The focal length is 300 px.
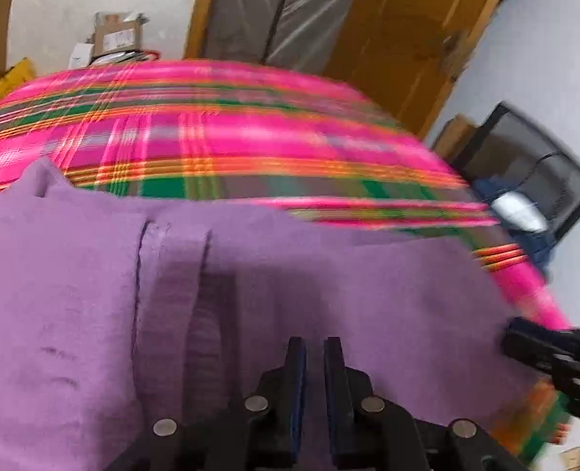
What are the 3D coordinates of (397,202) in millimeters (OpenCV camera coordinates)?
(105, -35, 277)

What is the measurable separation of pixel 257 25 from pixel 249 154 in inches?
59.90

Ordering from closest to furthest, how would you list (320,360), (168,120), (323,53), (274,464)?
(274,464) → (320,360) → (168,120) → (323,53)

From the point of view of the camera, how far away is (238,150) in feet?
0.903

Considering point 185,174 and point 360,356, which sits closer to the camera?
point 360,356

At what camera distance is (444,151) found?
106.4 centimetres

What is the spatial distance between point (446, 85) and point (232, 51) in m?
1.174

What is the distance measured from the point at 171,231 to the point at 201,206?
2.9 cm

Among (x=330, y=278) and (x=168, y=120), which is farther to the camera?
(x=168, y=120)

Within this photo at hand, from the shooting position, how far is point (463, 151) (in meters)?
0.807

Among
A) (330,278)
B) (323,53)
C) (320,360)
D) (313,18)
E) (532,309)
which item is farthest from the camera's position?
(323,53)

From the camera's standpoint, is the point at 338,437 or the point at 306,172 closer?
the point at 338,437

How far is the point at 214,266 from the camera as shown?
0.477 feet

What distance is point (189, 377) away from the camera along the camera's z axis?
106 millimetres

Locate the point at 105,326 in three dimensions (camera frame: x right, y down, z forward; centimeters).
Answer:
(-7.8, 3.5, 10.2)

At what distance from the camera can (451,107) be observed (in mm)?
1036

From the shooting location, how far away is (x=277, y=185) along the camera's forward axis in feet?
0.806

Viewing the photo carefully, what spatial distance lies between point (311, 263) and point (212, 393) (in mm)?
88

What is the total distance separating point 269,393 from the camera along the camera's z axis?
0.082 m

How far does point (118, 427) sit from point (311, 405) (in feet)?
0.268

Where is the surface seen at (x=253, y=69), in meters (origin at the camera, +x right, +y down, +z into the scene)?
(-0.080, -0.344, 0.542)

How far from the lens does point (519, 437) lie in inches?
4.60

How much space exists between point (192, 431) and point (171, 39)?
144.6cm
